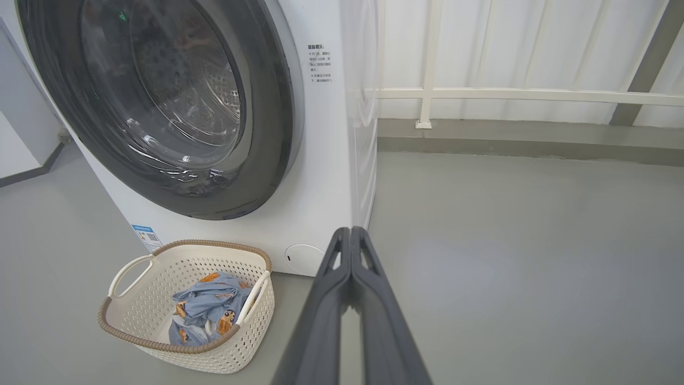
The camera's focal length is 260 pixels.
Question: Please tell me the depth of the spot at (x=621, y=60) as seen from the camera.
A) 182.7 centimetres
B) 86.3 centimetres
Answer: B

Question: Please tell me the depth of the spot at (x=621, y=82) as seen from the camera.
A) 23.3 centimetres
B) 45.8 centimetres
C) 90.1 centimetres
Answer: C

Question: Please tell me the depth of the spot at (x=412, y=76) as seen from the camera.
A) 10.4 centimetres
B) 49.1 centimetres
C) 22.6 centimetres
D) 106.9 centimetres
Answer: D

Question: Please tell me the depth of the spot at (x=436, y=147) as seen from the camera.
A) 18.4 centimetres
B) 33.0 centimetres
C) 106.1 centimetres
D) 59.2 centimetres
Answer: C

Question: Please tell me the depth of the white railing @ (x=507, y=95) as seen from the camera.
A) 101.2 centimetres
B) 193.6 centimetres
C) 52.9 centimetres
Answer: A

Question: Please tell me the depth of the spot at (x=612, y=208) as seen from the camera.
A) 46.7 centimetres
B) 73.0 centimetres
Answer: B

